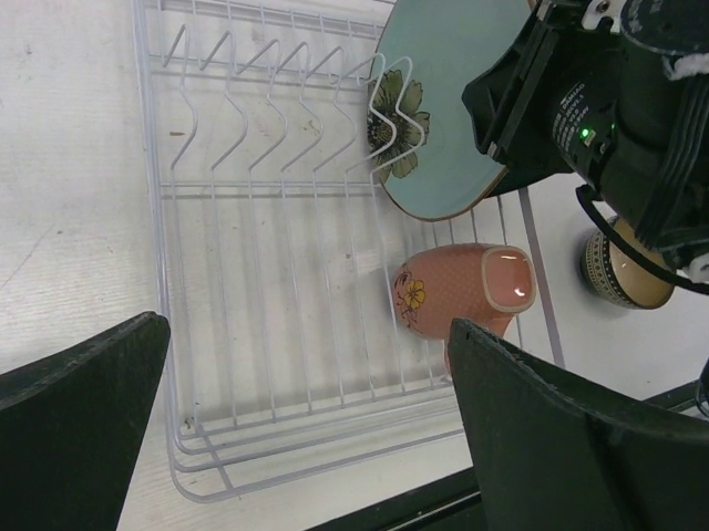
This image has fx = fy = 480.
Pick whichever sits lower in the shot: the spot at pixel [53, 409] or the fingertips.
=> The spot at pixel [53, 409].
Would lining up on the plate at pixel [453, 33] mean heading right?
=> Yes.
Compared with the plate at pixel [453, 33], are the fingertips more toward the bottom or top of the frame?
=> Bottom.
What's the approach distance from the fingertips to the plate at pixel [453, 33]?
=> 0.307 metres.
